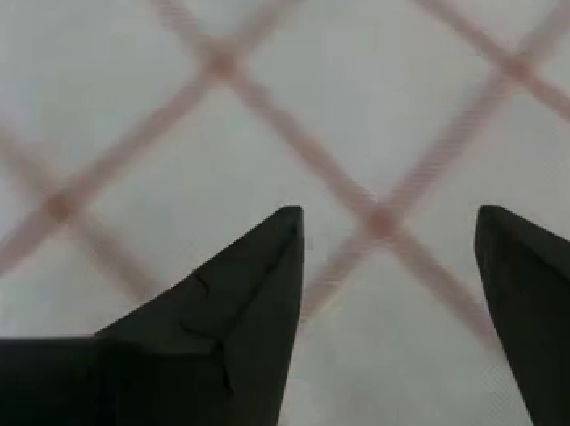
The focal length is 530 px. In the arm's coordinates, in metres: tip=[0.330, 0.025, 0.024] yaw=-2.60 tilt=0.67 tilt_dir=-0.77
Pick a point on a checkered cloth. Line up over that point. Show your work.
Checkered cloth: at (175, 41)
Going straight down, the gripper lands at: (413, 244)
Offset right in the image ~ -0.073 m
Offset up in the image ~ 0.064 m
Image right, in the arm's axes = (cos(yaw), sin(yaw)) = (cos(-2.60), sin(-2.60)) = (-0.857, -0.516)
Image up, in the arm's axes = (-sin(yaw), cos(yaw)) = (0.516, -0.857)
Move = offset right * image right + offset up * image up = -0.073 * (-0.857, -0.516) + 0.064 * (0.516, -0.857) = (0.096, -0.017) m
Goal = tip + move = (0.330, 0.025) + (0.096, -0.017) = (0.426, 0.008) m
Length of the move = sqrt(0.096**2 + (-0.017)**2) = 0.097 m
Lined up before the move (within 0.02 m)? 0.097 >= 0.02, so no
